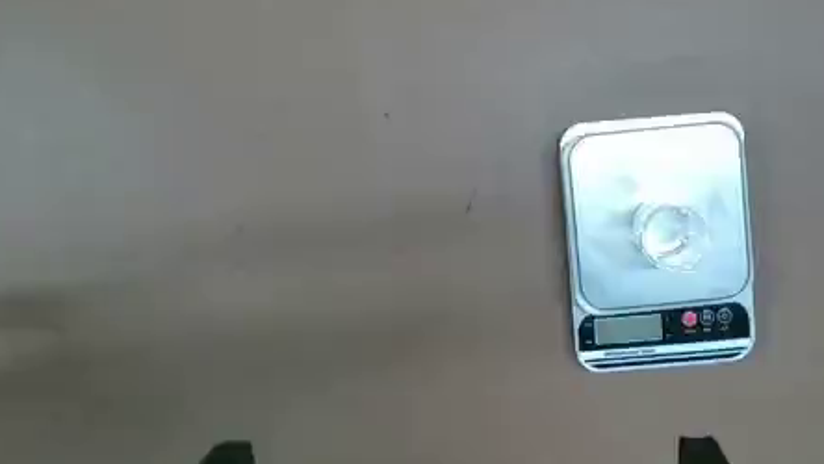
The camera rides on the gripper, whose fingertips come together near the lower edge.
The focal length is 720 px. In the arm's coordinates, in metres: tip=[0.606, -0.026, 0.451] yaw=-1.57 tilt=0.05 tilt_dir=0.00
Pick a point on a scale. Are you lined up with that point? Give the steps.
Scale: at (656, 205)
Going straight down, the gripper lands at: (504, 223)
Offset right in the picture ≈ 0.119 m
Offset up in the picture ≈ 0.017 m
Picture right, in the arm's axes = (cos(yaw), sin(yaw)) = (cos(-1.57), sin(-1.57)) = (0.001, -1.000)
Picture up, in the arm's axes = (-sin(yaw), cos(yaw)) = (1.000, 0.001)
Move = offset right × picture right + offset up × picture up = 0.119 × (0.001, -1.000) + 0.017 × (1.000, 0.001) = (0.017, -0.119) m
Target = tip + move = (0.606, -0.026) + (0.017, -0.119) = (0.623, -0.145) m
Distance to move = √(0.017² + (-0.119)²) = 0.120 m
Lined up (within 0.02 m)? 0.120 ≥ 0.02, so no
